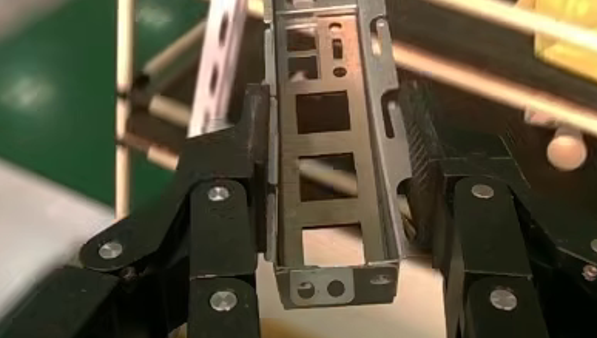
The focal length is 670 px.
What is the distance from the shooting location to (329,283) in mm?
148

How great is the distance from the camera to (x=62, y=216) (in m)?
0.70

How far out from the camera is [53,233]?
687mm

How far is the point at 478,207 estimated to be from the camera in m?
0.12

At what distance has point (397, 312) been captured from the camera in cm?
57.4

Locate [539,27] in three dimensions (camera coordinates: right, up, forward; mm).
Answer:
(320, 189, 878)

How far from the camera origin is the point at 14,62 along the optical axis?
195.4cm

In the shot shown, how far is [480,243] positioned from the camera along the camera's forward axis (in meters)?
0.11

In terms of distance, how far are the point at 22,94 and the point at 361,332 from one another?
1.60m

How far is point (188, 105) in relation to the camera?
1251mm

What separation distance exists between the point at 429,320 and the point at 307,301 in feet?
1.48

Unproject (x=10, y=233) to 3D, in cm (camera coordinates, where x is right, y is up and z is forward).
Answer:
(-28.9, -6.4, 67.9)

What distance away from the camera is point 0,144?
1741mm

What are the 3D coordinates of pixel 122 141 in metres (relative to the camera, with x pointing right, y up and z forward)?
(-0.337, 0.055, 1.288)
